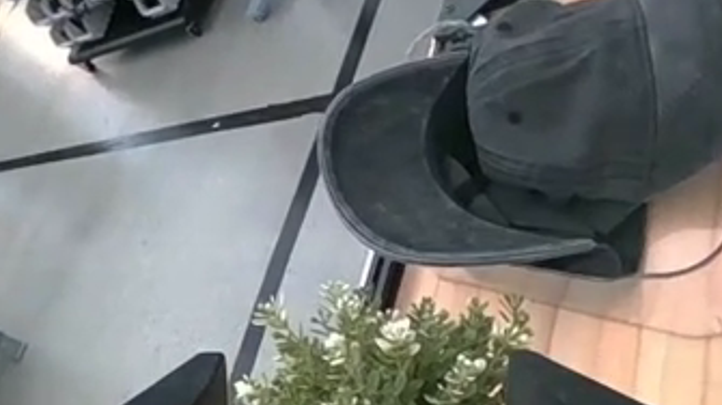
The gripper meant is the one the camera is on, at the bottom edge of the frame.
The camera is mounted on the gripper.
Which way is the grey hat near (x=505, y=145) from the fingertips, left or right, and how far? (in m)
right 0.118
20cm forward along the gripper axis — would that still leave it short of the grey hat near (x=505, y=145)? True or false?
true
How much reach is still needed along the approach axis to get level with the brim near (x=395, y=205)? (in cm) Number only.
34.5
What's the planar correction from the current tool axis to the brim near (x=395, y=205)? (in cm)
right 4.6, then down 6.2
